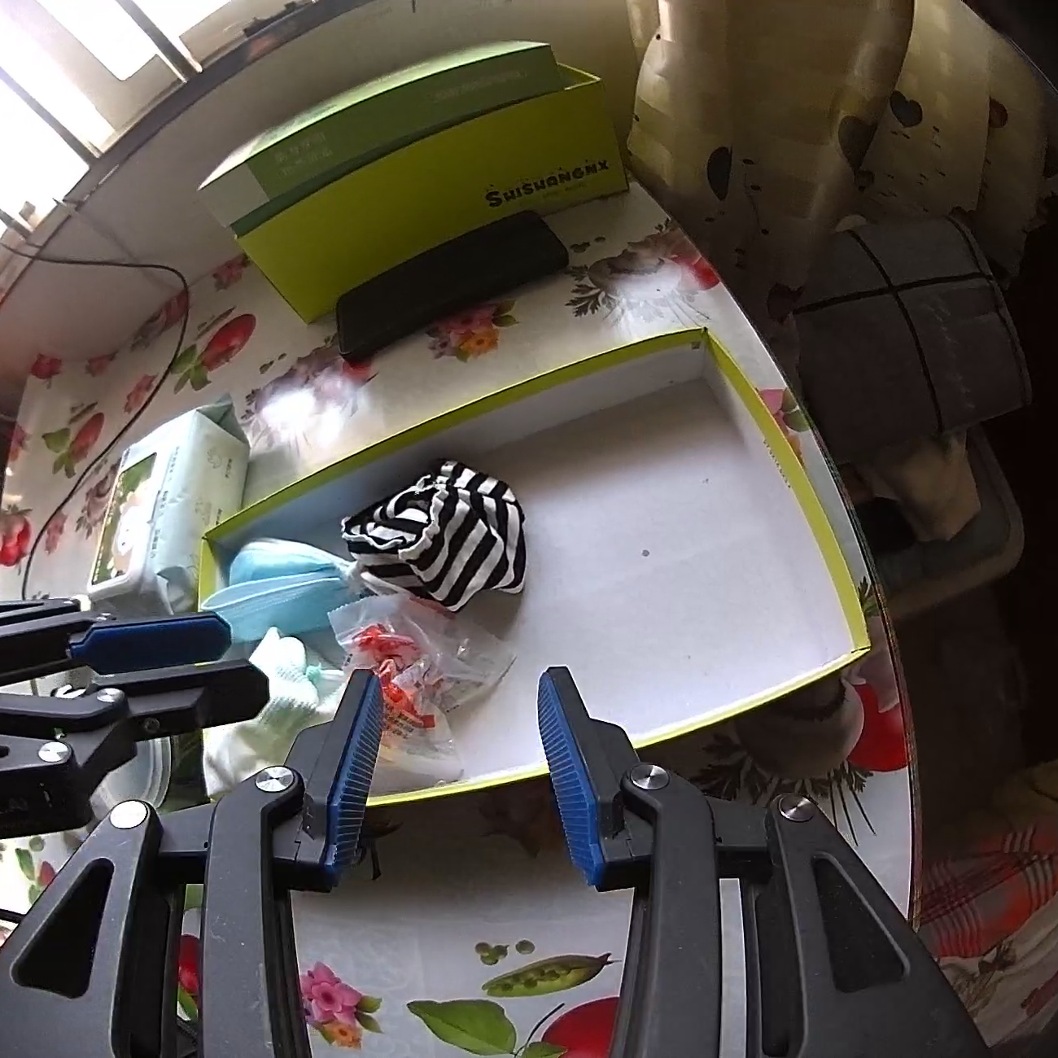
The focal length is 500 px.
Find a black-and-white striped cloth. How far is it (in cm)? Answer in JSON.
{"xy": [450, 538], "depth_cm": 19.2}
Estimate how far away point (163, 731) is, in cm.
11.2
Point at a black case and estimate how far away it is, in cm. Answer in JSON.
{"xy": [450, 286], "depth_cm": 29.2}
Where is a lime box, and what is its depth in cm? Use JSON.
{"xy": [426, 188], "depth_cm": 27.0}
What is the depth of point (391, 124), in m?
0.222
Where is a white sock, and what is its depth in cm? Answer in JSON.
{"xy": [287, 692], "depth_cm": 19.2}
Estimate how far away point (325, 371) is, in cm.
32.0
